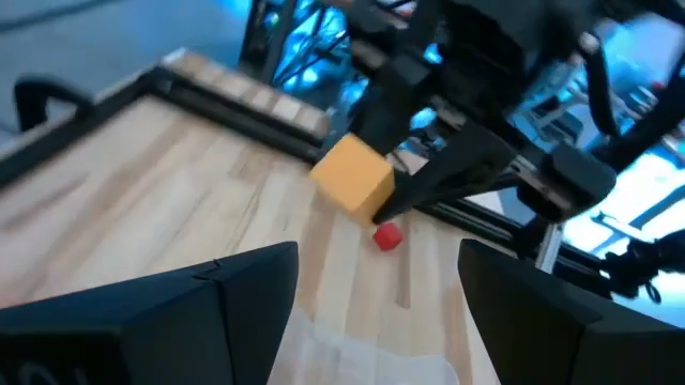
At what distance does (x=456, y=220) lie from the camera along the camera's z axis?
645 mm

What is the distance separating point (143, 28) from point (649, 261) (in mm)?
2910

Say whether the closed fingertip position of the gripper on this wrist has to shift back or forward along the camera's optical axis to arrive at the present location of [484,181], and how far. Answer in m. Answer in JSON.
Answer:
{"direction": "forward", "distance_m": 0.090}

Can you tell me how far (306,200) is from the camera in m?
0.541

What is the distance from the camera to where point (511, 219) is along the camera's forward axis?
70.3 cm

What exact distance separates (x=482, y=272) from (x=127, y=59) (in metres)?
2.509

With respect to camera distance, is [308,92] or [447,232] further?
[308,92]

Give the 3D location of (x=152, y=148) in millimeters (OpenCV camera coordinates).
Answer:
(-275, -68, 490)

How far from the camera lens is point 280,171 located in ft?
1.848

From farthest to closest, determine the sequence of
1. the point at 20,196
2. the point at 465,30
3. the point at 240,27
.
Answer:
the point at 240,27 → the point at 20,196 → the point at 465,30

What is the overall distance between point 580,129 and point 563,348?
3641 millimetres

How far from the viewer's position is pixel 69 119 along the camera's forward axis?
449 mm

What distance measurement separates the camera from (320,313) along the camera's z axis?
1.354 ft

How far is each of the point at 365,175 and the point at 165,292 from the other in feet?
0.406

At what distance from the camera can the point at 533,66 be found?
0.561 ft

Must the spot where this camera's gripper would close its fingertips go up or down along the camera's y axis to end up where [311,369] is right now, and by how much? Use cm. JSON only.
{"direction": "down", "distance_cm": 16.3}

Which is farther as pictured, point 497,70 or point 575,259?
point 575,259

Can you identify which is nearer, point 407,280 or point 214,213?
point 214,213

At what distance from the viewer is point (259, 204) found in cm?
49.5

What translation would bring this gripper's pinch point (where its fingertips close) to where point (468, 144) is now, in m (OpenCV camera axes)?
(0.056, -0.047, 0.077)

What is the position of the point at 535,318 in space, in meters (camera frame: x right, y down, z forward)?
(0.038, 0.024, 0.069)

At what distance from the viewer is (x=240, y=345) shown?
0.065 m

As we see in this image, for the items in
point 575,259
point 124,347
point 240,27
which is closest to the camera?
point 124,347

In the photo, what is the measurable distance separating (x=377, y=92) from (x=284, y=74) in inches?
92.44

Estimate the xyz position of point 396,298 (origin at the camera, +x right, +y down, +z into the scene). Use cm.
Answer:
(6.9, 14.1, 47.4)

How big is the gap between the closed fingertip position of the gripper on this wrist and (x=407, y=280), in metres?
0.416

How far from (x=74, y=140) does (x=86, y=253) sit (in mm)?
179
